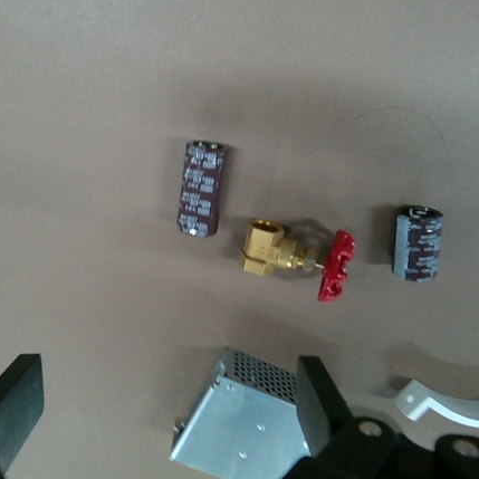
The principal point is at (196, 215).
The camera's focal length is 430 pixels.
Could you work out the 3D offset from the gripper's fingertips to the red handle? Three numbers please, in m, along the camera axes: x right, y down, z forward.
(0.106, -0.035, 0.122)
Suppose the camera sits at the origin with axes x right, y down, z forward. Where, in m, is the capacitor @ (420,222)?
(0.149, 0.005, 0.286)
